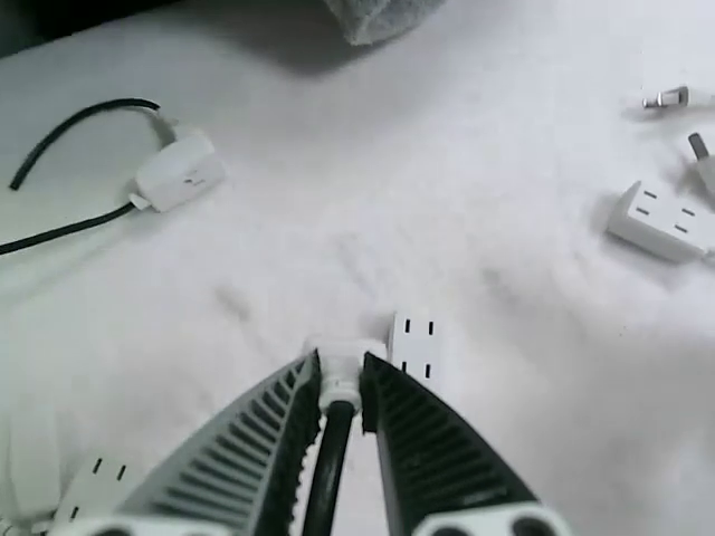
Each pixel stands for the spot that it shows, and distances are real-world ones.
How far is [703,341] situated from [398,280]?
0.17 metres

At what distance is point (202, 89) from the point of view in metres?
0.35

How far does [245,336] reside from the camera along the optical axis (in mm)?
282

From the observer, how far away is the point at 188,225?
30.9cm

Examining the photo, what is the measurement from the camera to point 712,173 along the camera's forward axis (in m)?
0.30

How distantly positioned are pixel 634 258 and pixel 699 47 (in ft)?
0.57

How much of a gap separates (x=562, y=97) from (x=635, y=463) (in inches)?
8.83

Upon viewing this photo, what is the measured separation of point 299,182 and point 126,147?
0.12 meters

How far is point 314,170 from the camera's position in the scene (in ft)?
1.05

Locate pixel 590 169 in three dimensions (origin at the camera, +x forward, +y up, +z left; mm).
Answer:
(311, 61, -143)

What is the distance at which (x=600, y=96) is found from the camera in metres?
0.33

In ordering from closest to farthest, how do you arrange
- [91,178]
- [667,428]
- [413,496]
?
[413,496], [667,428], [91,178]

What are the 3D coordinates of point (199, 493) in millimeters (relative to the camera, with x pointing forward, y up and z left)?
(82, -36, 26)

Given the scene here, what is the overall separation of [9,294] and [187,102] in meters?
0.16

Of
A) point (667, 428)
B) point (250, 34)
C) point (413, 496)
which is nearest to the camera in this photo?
point (413, 496)

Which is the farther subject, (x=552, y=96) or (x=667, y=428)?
(x=552, y=96)

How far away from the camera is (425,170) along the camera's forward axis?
31.6cm

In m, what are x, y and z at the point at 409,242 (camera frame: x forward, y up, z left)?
(0.298, 0.015, -0.031)

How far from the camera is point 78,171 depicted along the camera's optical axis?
1.075 ft

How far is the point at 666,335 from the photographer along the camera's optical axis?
27.2cm

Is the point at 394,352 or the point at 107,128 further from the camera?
the point at 107,128

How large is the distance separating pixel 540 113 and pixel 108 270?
0.29m

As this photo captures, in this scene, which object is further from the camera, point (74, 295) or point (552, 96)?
point (552, 96)
